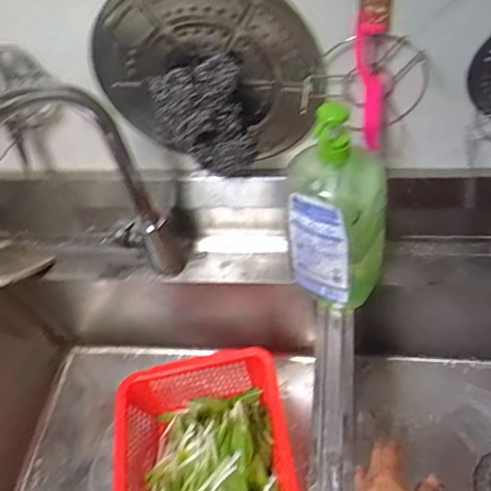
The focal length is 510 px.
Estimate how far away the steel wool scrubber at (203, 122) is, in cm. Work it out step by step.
Edge pixels: (192, 64), (227, 177)
Actual size ≈ 14.3 cm
Apparent size = sqrt((227 - 192)^2 + (177 - 64)^2) = 118 px
Distance from the camera = focal length * actual size / apparent size = 510 * 14.3 / 118 = 61.8 cm
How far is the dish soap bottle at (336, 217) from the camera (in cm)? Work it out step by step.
Edge pixels: (336, 102), (336, 304)
Actual size ≈ 24.4 cm
Apparent size = 304 - 102 = 202 px
Distance from the camera = focal length * actual size / apparent size = 510 * 24.4 / 202 = 61.6 cm
